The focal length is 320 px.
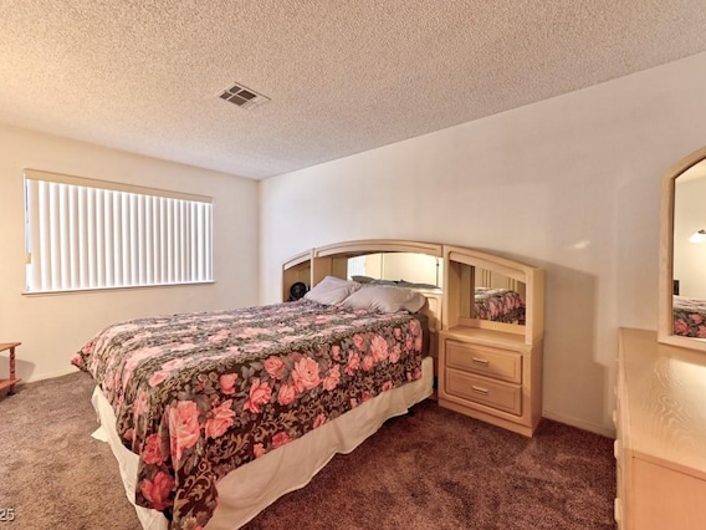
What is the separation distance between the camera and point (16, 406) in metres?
2.48

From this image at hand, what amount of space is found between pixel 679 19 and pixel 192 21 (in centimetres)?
244

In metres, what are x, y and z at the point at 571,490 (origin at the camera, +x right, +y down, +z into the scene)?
(1.12, 1.16, 1.69)

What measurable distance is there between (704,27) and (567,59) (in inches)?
23.0

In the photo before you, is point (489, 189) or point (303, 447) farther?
point (489, 189)

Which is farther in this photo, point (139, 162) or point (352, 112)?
point (139, 162)

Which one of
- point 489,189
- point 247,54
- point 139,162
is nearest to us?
point 247,54

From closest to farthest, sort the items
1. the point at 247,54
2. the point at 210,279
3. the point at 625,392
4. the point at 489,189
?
the point at 625,392, the point at 247,54, the point at 489,189, the point at 210,279

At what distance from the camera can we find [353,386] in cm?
201

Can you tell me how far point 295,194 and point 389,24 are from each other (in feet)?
9.59

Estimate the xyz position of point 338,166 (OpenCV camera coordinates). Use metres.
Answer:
(-0.18, -1.20, 3.87)

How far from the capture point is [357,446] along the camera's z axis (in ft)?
6.72

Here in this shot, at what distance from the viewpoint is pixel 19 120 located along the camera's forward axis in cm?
271

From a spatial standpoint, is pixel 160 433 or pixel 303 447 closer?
pixel 160 433

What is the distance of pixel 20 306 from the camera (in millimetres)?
2965

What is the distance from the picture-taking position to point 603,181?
2.22m

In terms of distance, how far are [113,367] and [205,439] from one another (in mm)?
826

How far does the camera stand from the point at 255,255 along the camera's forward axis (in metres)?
4.93

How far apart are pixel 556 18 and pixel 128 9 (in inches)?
82.3

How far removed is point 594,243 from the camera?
2.26m

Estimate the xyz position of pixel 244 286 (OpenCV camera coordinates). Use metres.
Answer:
(-1.66, 0.33, 4.81)

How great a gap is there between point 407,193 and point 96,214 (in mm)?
3380

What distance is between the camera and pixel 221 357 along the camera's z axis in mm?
1538
